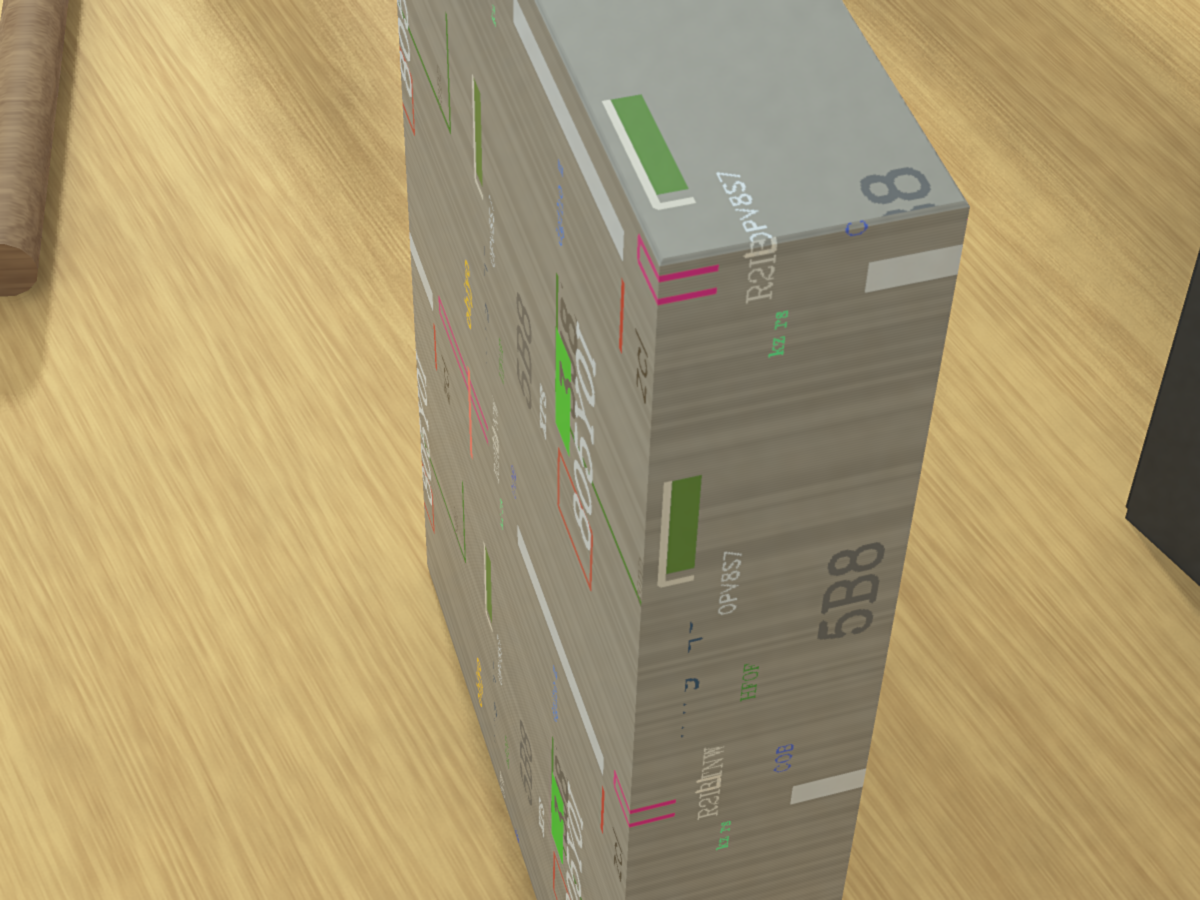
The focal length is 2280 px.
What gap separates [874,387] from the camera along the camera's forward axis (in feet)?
1.329

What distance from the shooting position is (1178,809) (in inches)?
26.04

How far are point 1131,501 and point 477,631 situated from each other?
0.226m

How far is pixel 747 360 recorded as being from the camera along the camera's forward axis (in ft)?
1.279

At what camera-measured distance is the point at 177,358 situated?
2.552 feet

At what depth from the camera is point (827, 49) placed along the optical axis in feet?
1.331

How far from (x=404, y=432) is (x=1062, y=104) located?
11.91 inches

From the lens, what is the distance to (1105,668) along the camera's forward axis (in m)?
0.696

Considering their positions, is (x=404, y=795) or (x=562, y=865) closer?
(x=562, y=865)

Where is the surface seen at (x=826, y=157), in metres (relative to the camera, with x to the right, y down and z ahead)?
(0.038, -0.049, 0.385)

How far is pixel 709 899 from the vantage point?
51.8cm

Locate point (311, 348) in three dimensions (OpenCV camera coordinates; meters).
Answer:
(-0.099, -0.035, 0.782)

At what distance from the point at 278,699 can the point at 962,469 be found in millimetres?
236

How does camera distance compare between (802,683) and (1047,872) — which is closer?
(802,683)

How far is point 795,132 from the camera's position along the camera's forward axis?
15.34 inches

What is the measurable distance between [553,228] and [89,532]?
0.331 meters

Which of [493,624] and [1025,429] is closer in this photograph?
[493,624]

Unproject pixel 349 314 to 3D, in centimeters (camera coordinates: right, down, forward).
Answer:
(-8.7, -4.7, 79.4)

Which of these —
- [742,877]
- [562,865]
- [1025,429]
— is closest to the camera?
[742,877]

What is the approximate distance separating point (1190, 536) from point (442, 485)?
238 millimetres

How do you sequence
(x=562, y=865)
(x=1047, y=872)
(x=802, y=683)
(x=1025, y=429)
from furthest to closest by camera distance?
(x=1025, y=429)
(x=1047, y=872)
(x=562, y=865)
(x=802, y=683)

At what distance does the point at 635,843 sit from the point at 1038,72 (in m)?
0.494

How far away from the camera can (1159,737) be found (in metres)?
0.679
